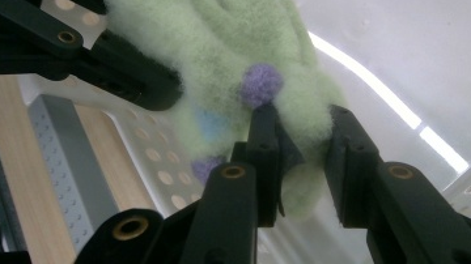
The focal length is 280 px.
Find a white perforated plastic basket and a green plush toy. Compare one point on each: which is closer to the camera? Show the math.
White perforated plastic basket: at (424, 18), depth: about 15.9 cm
Green plush toy: at (229, 38), depth: about 9.4 cm
Compare the depths: 9.4 < 15.9
Answer: green plush toy
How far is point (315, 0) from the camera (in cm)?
18.5
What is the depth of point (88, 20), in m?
0.166
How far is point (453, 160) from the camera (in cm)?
13.7
